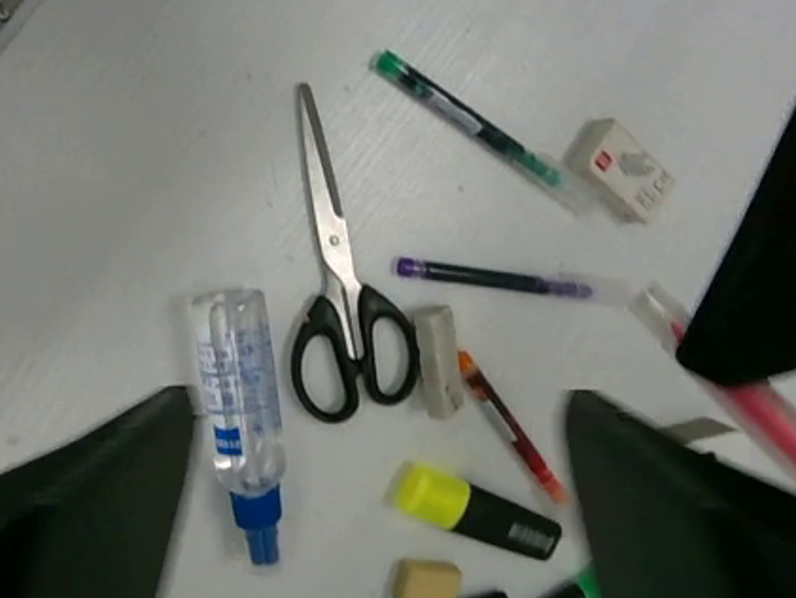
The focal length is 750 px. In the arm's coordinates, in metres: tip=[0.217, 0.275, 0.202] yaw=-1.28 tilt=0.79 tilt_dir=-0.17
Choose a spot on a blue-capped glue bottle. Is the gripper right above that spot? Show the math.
Blue-capped glue bottle: at (241, 402)
Going straight down, the gripper lands at: (197, 279)
Error right in the image ≈ 0.010 m
Error up in the image ≈ -0.049 m
Image right, in the arm's axes = (cos(yaw), sin(yaw)) = (cos(-1.28), sin(-1.28)) = (0.287, -0.958)
Image up, in the arm's axes = (-sin(yaw), cos(yaw)) = (0.958, 0.287)
Move = error right × image right + error up × image up = 0.010 × (0.287, -0.958) + (-0.049) × (0.958, 0.287) = (-0.044, -0.024) m
Goal = tip + move = (0.217, 0.275) + (-0.044, -0.024) = (0.173, 0.251) m
Length of the move = √((-0.044)² + (-0.024)²) = 0.050 m
Lined up (within 0.02 m)? 0.050 ≥ 0.02, so no
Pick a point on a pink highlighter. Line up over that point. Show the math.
Pink highlighter: at (770, 421)
Going straight down, the gripper lands at: (197, 279)
Error right in the image ≈ 0.064 m
Error up in the image ≈ 0.000 m
Image right, in the arm's axes = (cos(yaw), sin(yaw)) = (cos(-1.28), sin(-1.28)) = (0.287, -0.958)
Image up, in the arm's axes = (-sin(yaw), cos(yaw)) = (0.958, 0.287)
Move = error right × image right + error up × image up = 0.064 × (0.287, -0.958) + 0.000 × (0.958, 0.287) = (0.018, -0.061) m
Goal = tip + move = (0.217, 0.275) + (0.018, -0.061) = (0.235, 0.214) m
Length of the move = √(0.018² + (-0.061)²) = 0.064 m
Lined up already (within 0.02 m)? 0.064 ≥ 0.02, so no
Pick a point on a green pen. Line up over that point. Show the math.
Green pen: at (560, 184)
Going straight down, the gripper lands at: (197, 279)
Error right in the image ≈ 0.187 m
Error up in the image ≈ 0.039 m
Image right, in the arm's axes = (cos(yaw), sin(yaw)) = (cos(-1.28), sin(-1.28)) = (0.287, -0.958)
Image up, in the arm's axes = (-sin(yaw), cos(yaw)) = (0.958, 0.287)
Move = error right × image right + error up × image up = 0.187 × (0.287, -0.958) + 0.039 × (0.958, 0.287) = (0.091, -0.168) m
Goal = tip + move = (0.217, 0.275) + (0.091, -0.168) = (0.308, 0.107) m
Length of the move = √(0.091² + (-0.168)²) = 0.191 m
Lined up already (within 0.02 m)? 0.191 ≥ 0.02, so no
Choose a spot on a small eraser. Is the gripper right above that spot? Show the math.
Small eraser: at (426, 585)
Going straight down, the gripper lands at: (197, 279)
Error right in the image ≈ 0.108 m
Error up in the image ≈ -0.166 m
Image right, in the arm's axes = (cos(yaw), sin(yaw)) = (cos(-1.28), sin(-1.28)) = (0.287, -0.958)
Image up, in the arm's axes = (-sin(yaw), cos(yaw)) = (0.958, 0.287)
Move = error right × image right + error up × image up = 0.108 × (0.287, -0.958) + (-0.166) × (0.958, 0.287) = (-0.128, -0.151) m
Goal = tip + move = (0.217, 0.275) + (-0.128, -0.151) = (0.089, 0.124) m
Length of the move = √((-0.128)² + (-0.151)²) = 0.198 m
Lined up (within 0.02 m)? 0.198 ≥ 0.02, so no
